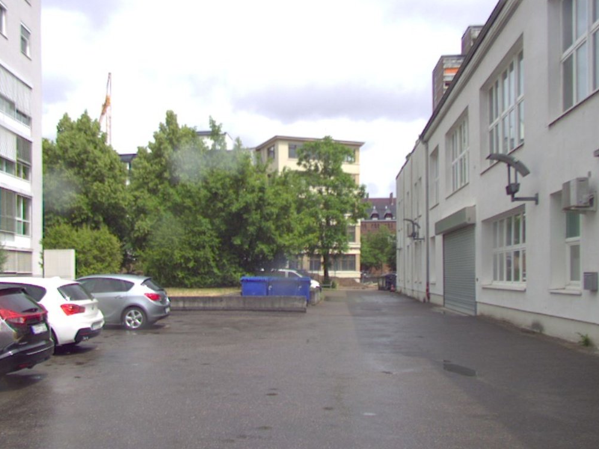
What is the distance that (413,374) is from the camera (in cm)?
940

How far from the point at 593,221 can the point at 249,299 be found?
39.6 ft

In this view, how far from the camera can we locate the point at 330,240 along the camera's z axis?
5777 cm

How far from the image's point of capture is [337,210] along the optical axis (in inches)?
2337

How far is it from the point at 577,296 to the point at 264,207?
65.5 ft

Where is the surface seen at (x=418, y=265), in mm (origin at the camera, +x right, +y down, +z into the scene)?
(7097, 2426, 36739)

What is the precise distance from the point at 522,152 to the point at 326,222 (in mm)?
41835

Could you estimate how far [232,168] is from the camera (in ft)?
101

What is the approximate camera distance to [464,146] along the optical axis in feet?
81.2

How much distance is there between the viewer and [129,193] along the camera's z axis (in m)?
46.0

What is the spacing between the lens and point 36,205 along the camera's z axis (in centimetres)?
3431

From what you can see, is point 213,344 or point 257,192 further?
point 257,192

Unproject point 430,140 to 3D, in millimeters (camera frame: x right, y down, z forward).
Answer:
(6580, -4062, 31485)

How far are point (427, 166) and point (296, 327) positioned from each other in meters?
17.5

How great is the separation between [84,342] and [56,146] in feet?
148

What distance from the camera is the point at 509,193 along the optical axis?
17.4 m

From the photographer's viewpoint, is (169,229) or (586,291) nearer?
(586,291)

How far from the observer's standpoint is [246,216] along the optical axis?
29.4 metres

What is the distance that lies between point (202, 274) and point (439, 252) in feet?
37.7

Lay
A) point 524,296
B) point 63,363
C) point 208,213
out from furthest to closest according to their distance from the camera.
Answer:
point 208,213 → point 524,296 → point 63,363

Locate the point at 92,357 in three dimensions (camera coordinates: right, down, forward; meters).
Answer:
(-3.90, 2.43, 10.87)

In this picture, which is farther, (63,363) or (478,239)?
(478,239)

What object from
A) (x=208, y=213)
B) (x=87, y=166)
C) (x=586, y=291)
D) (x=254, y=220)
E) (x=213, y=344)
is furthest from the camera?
(x=87, y=166)
